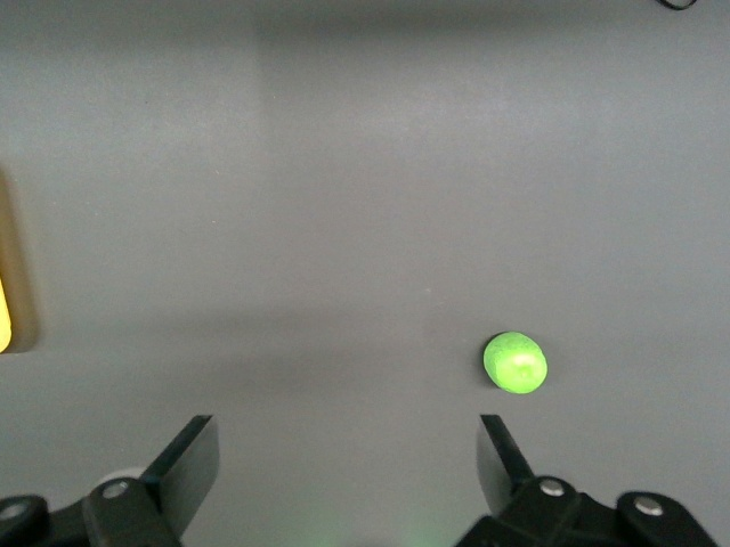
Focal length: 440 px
Estimate how far from the lens the spot at [89, 140] is. Give it in meters.
Roughly 0.550 meters
What's the camera's distance to the spot at [325, 300]? Give it in meters.
Roughly 0.590 meters
Depth estimate for the spot at [71, 54], please. Give it in meters.
Roughly 0.530 meters
Depth to the spot at [179, 147], please. Give it in meters.
Roughly 0.551 meters
Would the spot at [326, 27] be more than 0.72 meters from the camera in this shot?
No
Give me the depth of the spot at [84, 298]. Give it in meters.
Roughly 0.591 meters
How far is the spot at [84, 298] away from the spot at [325, 300]? Give it in meters.
Roughly 0.326 meters
